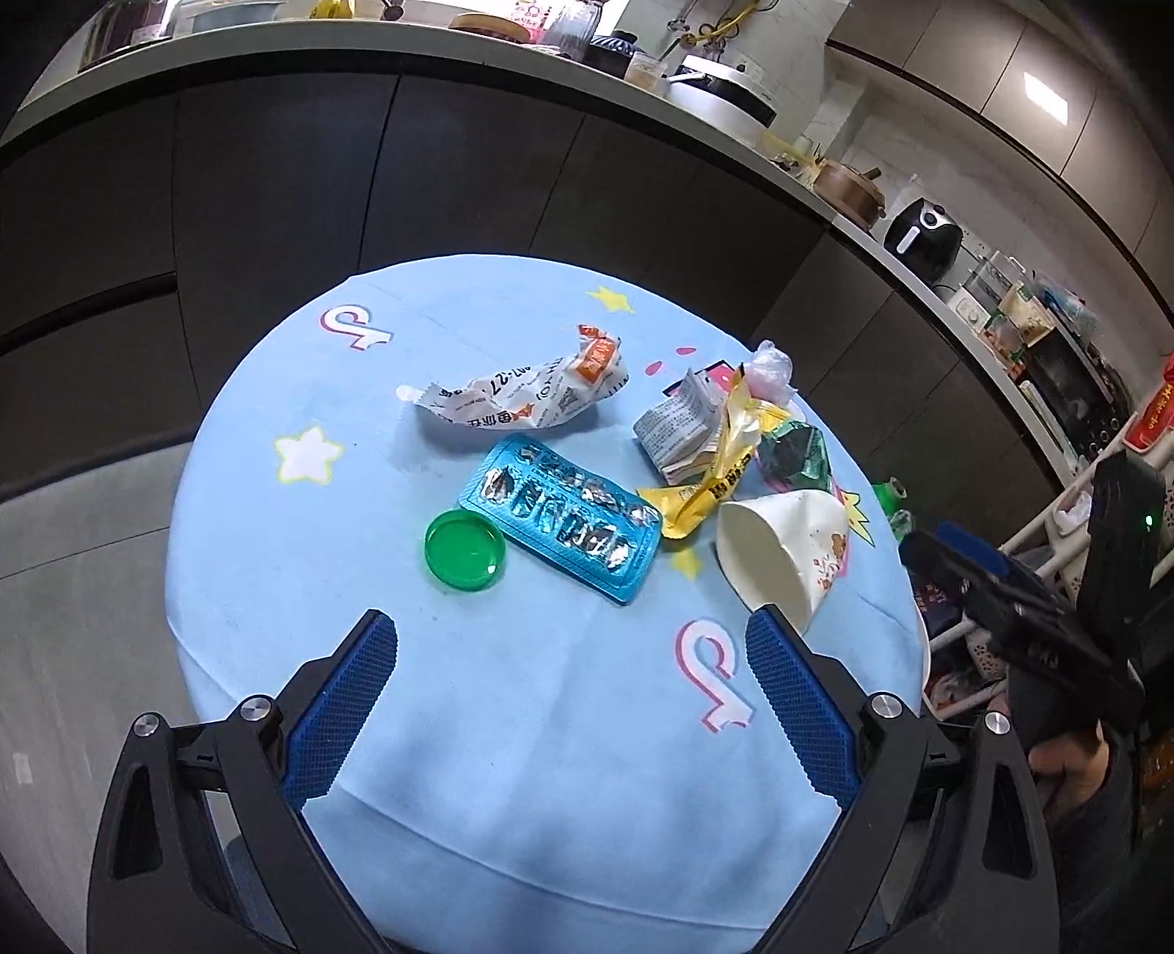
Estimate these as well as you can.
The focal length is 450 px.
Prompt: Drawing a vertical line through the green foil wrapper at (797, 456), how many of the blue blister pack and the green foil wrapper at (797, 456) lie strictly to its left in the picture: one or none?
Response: one

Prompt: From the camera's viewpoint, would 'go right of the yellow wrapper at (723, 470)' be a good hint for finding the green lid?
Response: no

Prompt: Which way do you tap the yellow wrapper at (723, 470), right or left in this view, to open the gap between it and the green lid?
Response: right

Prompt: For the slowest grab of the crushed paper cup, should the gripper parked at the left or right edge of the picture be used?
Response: left

